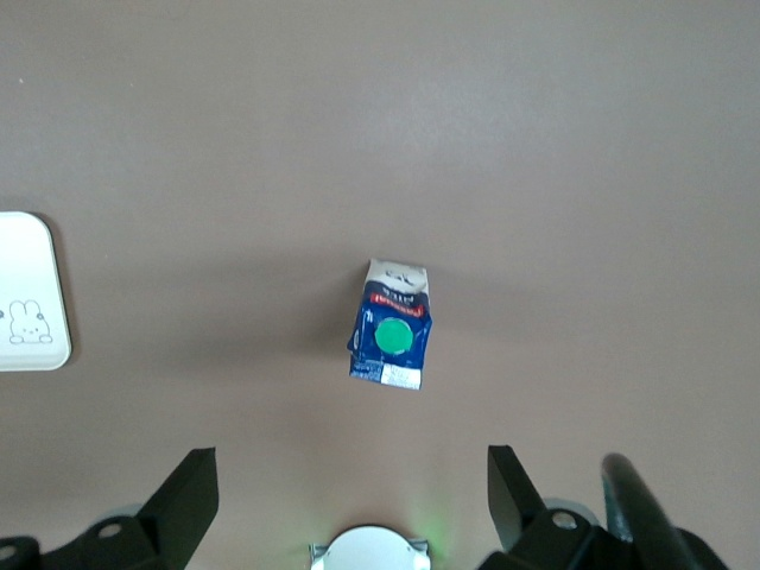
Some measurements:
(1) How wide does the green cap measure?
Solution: Maybe 3.5 centimetres.
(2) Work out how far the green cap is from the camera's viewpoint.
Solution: I'd estimate 43.3 centimetres.
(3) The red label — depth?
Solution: Maybe 47.6 centimetres.
